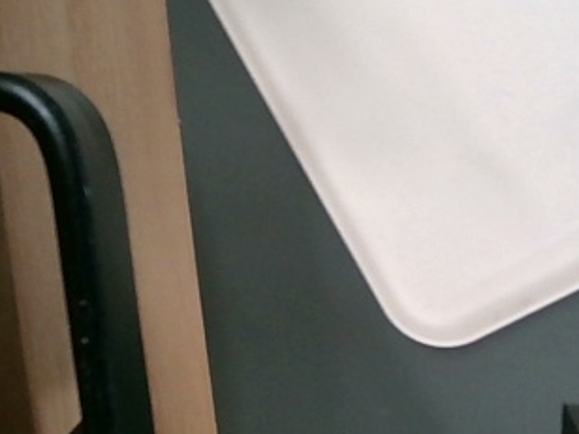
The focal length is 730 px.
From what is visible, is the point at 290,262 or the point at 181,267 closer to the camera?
the point at 181,267

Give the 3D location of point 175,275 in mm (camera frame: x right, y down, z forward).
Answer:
(-36, 19, 246)

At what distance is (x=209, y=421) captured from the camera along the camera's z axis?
0.821 ft

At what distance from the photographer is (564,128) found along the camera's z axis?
1.152 feet

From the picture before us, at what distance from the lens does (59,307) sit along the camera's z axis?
0.186 meters

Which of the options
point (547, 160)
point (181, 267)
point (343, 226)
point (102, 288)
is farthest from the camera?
point (343, 226)

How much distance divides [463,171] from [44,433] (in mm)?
256

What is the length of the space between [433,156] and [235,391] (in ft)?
0.593

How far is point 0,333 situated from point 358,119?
10.00 inches

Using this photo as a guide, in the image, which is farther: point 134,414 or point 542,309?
point 542,309

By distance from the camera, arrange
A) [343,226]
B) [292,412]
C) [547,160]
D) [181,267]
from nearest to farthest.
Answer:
[181,267], [547,160], [343,226], [292,412]

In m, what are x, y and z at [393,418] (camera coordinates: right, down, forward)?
(0.059, 0.112, 0.409)

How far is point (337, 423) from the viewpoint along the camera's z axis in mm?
420

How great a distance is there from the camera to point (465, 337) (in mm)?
384

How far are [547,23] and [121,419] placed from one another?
297mm

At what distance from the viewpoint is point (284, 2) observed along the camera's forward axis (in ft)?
1.258

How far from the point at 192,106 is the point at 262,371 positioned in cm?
15.6

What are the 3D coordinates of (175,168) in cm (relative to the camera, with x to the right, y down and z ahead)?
(-3.9, -1.7, 26.0)

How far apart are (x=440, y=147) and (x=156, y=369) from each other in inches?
8.12

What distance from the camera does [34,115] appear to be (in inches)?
5.21

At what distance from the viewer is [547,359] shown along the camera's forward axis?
0.376m

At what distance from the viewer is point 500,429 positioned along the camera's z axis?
0.391 meters

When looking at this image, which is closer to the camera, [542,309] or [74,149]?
[74,149]
